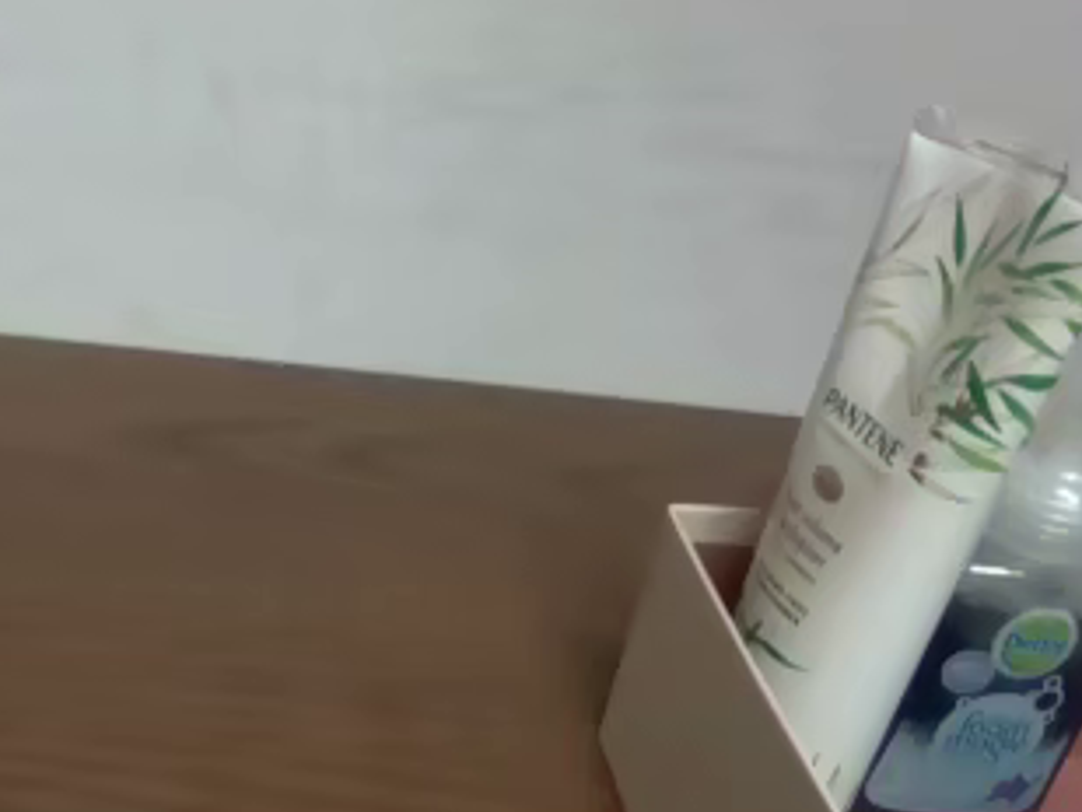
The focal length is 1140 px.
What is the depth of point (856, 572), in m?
0.28
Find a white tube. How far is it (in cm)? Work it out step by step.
Position in the image: (999, 243)
Edges: (808, 420), (991, 498)
Size in the image = sqrt((991 - 808)^2 + (498 - 420)^2) = 199 px
Physical size: about 4.7 cm
Depth = focal length * physical size / size in the image = 1140 * 4.7 / 199 = 26.9 cm
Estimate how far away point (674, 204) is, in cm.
58.1
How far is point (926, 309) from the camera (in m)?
0.26
